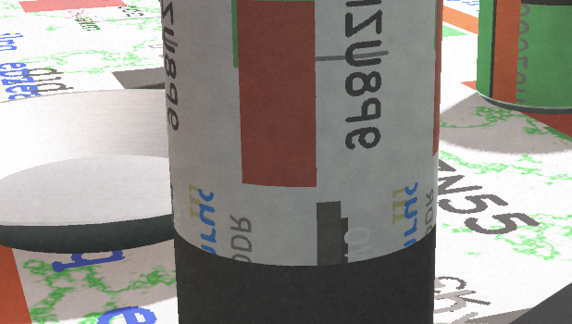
Q: i need the depth for the plate @ [57, 171]
Give it in inches. Answer in a sentence.
A: The camera sees the plate @ [57, 171] at a depth of 18.1 inches.
Q: What distance is there between the plate @ [57, 171] and the spot at pixel [135, 167]? Give it in inches. Answer in a sentence.
A: A straight line from the plate @ [57, 171] to the spot at pixel [135, 167] would be 1.3 inches long.
Q: Does the spot at pixel [567, 165] lie farther from the camera than the spot at pixel [315, 245]?
A: yes
Q: How far from the camera would you say the spot at pixel [396, 68] is? Give it in inches. Answer in a sentence.
A: In this image, the depth of the spot at pixel [396, 68] is roughly 10.4 inches.
Q: At what distance from the camera does the spot at pixel [429, 147] appear? Give it in inches. Tell me briefly.
A: The depth of the spot at pixel [429, 147] is 11.1 inches.
Q: In the actual world, the spot at pixel [567, 165] is how far from the spot at pixel [315, 245]? Give it in inches. Answer in a sentence.
A: Going straight from the spot at pixel [567, 165] to the spot at pixel [315, 245] covers 9.0 inches.
Q: Is it more than 5.9 inches from the camera to the spot at pixel [195, 297]?
A: yes
Q: What's the distance to the spot at pixel [187, 18] from the camera position? Give it in inches. Answer in a sentence.
A: The spot at pixel [187, 18] has a depth from the camera of 10.5 inches.
